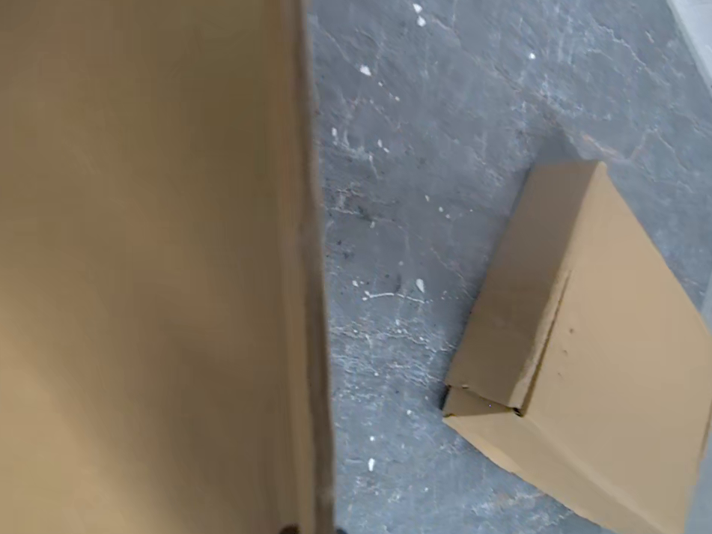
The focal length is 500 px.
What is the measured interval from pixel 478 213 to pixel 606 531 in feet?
1.103

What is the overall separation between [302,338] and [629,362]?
1.194 ft

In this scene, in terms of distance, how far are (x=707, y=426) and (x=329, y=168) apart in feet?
1.368

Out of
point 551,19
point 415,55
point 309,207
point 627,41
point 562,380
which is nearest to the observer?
point 309,207

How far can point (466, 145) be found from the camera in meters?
0.331

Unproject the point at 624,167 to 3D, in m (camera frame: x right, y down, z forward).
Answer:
(0.229, -0.081, 0.455)

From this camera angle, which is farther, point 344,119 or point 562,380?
point 562,380

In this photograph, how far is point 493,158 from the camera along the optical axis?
34.9 cm

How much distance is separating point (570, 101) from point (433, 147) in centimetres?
15.1

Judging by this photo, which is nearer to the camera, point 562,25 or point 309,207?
point 309,207

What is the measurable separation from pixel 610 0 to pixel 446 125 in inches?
8.34

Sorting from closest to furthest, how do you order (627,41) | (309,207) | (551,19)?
(309,207) → (551,19) → (627,41)

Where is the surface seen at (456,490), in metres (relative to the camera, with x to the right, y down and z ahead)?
(0.067, 0.144, 0.354)

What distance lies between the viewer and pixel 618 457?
1.215ft

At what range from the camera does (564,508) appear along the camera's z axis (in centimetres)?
44.4

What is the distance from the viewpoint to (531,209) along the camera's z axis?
353mm

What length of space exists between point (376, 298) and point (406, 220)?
48 mm

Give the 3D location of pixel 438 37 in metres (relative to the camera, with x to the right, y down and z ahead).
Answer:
(0.048, -0.130, 0.309)

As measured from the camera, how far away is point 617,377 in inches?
14.24

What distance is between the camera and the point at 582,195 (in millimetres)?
328

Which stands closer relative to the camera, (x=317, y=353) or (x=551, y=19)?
(x=317, y=353)

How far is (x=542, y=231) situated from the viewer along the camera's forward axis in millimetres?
337

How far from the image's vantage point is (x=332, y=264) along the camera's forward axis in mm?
275
